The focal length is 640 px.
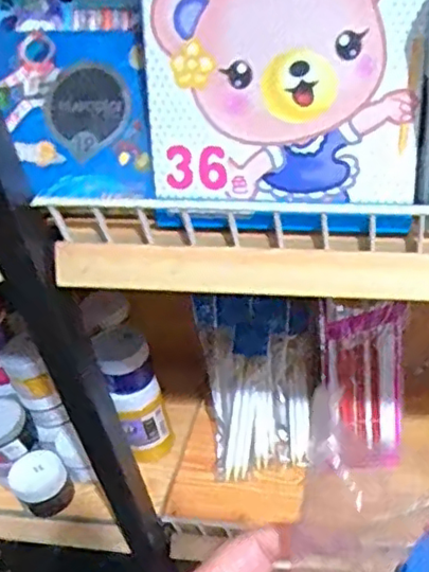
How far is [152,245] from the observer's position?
1.517 ft

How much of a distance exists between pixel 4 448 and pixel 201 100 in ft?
1.69

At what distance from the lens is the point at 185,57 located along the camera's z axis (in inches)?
16.72

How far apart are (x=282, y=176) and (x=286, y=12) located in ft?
0.30

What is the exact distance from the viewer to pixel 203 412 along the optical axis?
2.729ft

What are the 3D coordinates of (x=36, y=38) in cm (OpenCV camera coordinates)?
(-11.9, -16.5, 49.8)

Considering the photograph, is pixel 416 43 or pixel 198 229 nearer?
pixel 416 43

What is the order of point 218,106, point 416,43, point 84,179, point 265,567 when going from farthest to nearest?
point 84,179 > point 218,106 > point 416,43 > point 265,567

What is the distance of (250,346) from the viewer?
2.511 feet

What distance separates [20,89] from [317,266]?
0.24 metres

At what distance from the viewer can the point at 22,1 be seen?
20.56 inches

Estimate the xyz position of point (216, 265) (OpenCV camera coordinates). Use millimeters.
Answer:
(3, -13, 448)

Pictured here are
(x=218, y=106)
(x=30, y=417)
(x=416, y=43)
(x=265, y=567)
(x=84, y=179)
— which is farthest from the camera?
(x=30, y=417)

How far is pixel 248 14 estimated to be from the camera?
16.17 inches

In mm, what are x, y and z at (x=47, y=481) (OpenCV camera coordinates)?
(-191, 225, 734)

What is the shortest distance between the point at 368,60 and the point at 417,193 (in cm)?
8.1

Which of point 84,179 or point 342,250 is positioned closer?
point 342,250

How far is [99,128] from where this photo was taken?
0.48 metres

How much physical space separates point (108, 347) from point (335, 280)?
14.12 inches

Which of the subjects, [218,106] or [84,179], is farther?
[84,179]

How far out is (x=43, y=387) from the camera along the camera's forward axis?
0.76 m

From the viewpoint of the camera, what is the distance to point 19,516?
75.8 centimetres

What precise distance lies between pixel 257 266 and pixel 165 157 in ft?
0.30
